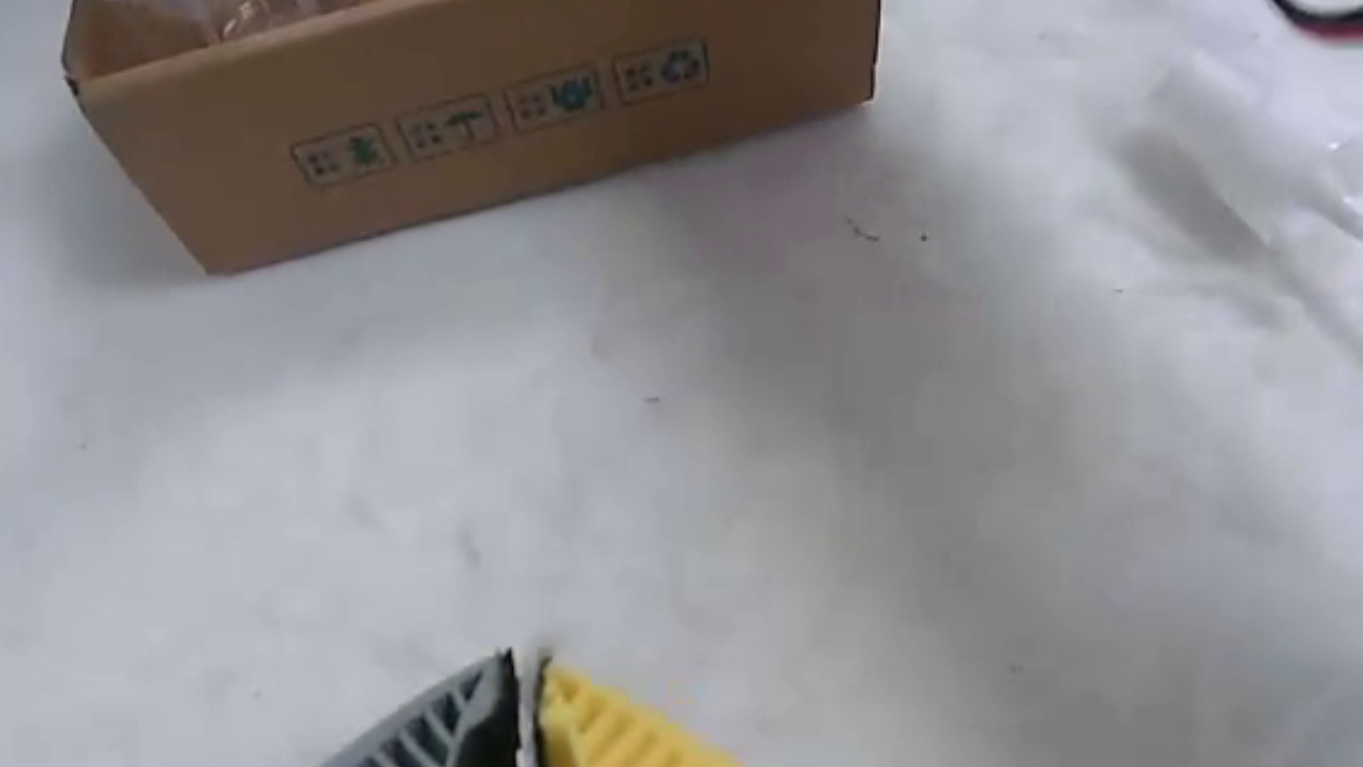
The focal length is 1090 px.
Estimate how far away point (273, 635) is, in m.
0.226
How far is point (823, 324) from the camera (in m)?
0.231
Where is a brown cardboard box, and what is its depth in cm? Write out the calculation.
Position in the image: (498, 97)
Edges: (68, 84), (874, 84)
Size in the image = 874 - 68 = 806 px
Real size ~ 18.4 cm
Depth = focal length * real size / size in the image = 1090 * 18.4 / 806 = 24.9 cm
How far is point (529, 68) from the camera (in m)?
0.247
